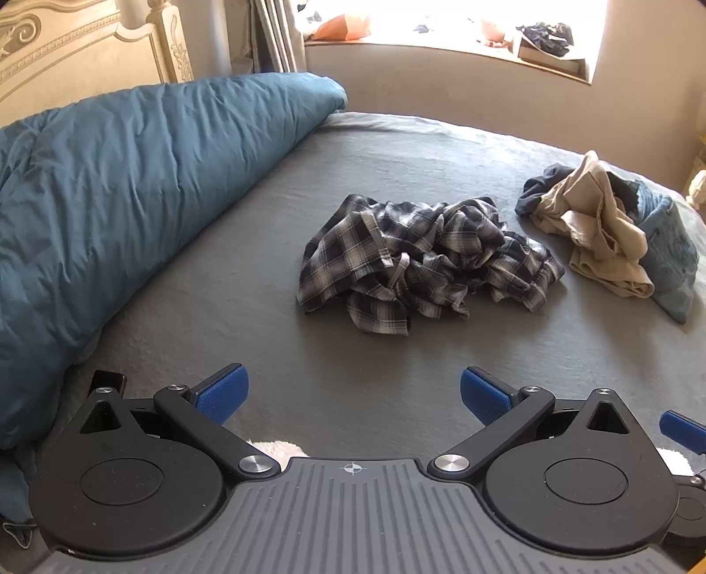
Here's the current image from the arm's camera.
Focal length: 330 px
Where along the depth axis is the spot at pixel 529,126, counting from the camera? No need to be exact.
1197 mm.
Does the camera see the spot at pixel 349,161 from a shorter distance than the spot at pixel 382,67?
Yes.
What distance is the spot at pixel 594,168 from the camera at? No need to be exact.
389 mm.
For this image, determine the depth of the spot at pixel 200,347. No need to be exact.
425 mm.
